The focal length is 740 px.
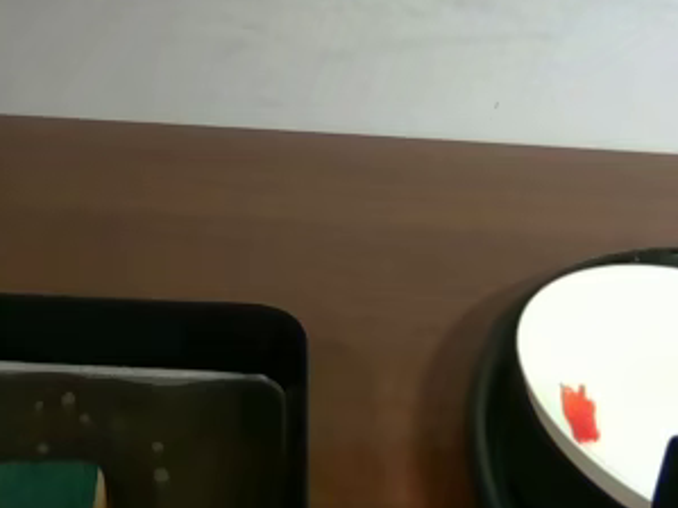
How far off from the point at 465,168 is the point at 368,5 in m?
0.15

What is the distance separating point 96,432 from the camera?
32.9 centimetres

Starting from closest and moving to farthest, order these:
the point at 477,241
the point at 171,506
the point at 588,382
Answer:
the point at 171,506 < the point at 588,382 < the point at 477,241

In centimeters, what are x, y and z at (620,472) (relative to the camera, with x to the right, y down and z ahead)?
(12.3, 9.6, 33.3)

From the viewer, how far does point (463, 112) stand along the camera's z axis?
641 millimetres

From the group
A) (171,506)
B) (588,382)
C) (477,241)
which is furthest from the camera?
(477,241)

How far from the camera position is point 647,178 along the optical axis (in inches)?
23.91

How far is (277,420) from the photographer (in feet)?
1.13

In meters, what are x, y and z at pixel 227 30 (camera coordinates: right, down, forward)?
(-0.094, -0.187, 0.606)

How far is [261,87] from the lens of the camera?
2.067 ft

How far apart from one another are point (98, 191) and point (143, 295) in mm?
138

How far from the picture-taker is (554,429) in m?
0.32

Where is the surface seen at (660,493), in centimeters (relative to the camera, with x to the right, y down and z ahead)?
(4.2, 3.1, 9.9)

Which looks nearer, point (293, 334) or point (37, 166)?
point (293, 334)

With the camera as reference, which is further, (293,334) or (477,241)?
(477,241)

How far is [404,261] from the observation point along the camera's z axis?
0.47 meters

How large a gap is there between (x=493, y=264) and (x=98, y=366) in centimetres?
25.3

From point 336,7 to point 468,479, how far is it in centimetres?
40.7

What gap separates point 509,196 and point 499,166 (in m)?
0.06

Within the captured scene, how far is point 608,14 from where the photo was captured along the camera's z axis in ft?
1.96

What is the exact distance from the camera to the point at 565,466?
0.32m

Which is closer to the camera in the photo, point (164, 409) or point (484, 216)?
point (164, 409)

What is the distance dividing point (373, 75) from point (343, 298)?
26.1 centimetres
